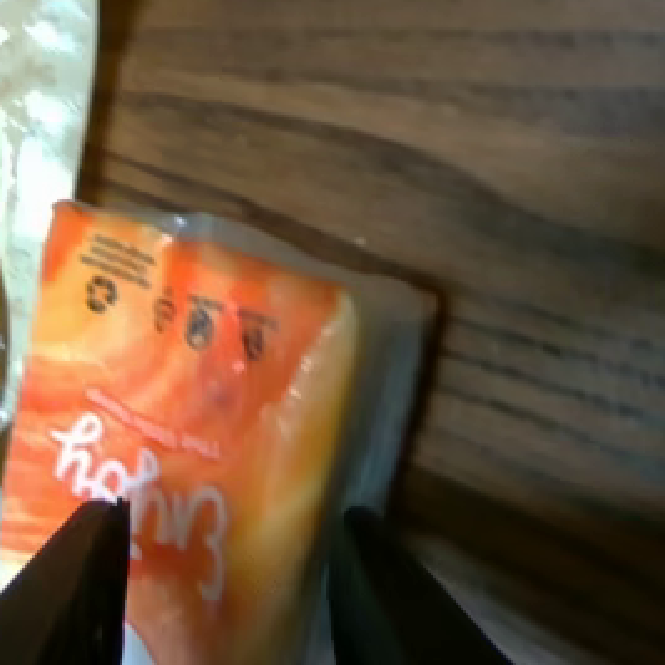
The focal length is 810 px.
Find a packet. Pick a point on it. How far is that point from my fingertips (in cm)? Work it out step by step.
Where the fingertips would meet: at (233, 544), depth ~ 9.5 cm
Packet: at (222, 364), depth ~ 9.4 cm
Ahead = object depth - fingertip depth = 9.4 - 9.5 = -0.1 cm
Right of the fingertips ~ -0.1 cm
Down from the fingertips ~ -2.1 cm
Total distance = sqrt(ahead**2 + right**2 + down**2) = sqrt((-0.1)**2 + (-0.1)**2 + (-2.1)**2) = 2.1 cm
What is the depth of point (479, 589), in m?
0.104
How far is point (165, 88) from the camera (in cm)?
13.6
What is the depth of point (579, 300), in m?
0.099
